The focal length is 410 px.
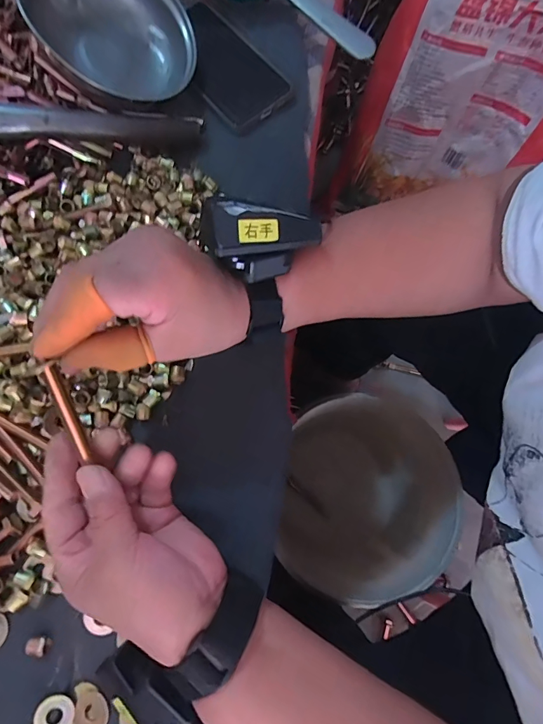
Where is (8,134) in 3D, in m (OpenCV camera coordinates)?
(-0.222, -0.192, 0.339)

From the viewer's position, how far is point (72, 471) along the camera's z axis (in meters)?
0.252

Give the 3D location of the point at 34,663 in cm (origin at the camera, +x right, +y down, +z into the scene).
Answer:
(-16.6, 21.2, 29.0)

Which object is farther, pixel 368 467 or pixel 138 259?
pixel 368 467

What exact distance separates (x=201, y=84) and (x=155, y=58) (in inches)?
2.12

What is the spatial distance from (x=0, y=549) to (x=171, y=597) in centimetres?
16.4

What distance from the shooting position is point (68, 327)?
0.664ft

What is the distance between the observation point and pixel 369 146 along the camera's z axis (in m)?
0.671

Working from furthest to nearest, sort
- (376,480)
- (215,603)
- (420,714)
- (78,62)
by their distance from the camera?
(376,480)
(78,62)
(420,714)
(215,603)

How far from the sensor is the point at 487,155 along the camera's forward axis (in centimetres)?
62.8

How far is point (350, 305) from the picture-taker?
0.298m

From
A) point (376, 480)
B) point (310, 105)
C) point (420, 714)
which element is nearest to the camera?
point (420, 714)

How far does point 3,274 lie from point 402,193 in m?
0.653

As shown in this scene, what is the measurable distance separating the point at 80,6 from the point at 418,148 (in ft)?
1.627

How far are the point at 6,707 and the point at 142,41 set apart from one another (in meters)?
0.583

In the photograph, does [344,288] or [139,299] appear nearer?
[139,299]

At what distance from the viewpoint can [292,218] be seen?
241 millimetres

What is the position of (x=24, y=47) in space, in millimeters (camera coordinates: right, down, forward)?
(-235, -299, 380)

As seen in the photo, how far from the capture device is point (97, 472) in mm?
243

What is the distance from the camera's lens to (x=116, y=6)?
394 mm

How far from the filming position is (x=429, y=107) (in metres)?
0.595

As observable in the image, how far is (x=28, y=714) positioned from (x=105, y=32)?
581 millimetres

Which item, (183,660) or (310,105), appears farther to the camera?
(310,105)
